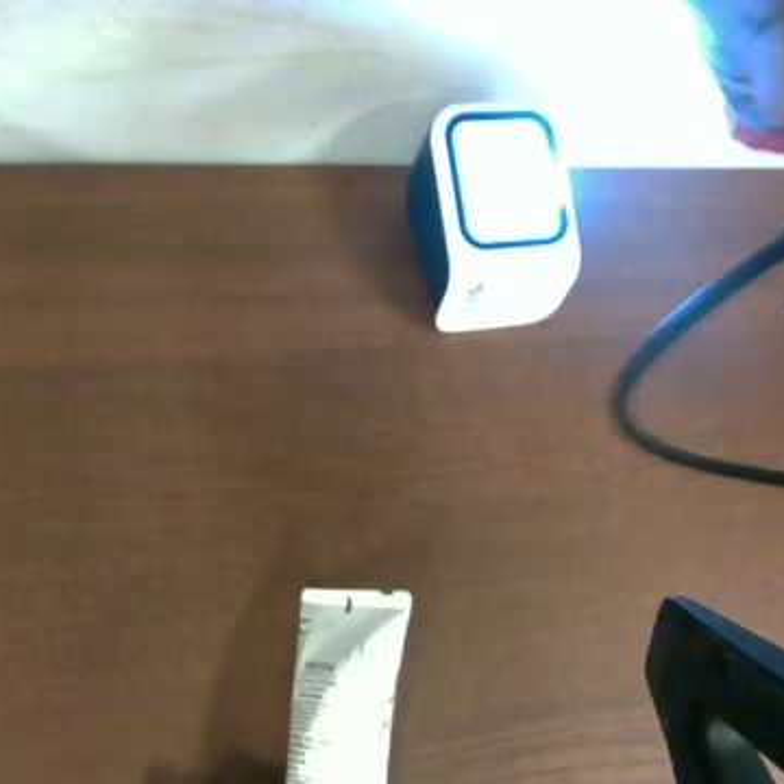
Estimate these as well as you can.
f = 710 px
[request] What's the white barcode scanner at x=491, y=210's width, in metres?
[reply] 0.10 m.
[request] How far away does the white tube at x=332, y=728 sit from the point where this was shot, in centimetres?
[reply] 33 cm.
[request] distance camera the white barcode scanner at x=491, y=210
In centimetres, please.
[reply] 44 cm.
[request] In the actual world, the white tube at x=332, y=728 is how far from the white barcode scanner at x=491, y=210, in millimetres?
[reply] 311 mm.
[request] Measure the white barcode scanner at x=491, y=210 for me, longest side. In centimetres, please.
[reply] 15 cm.
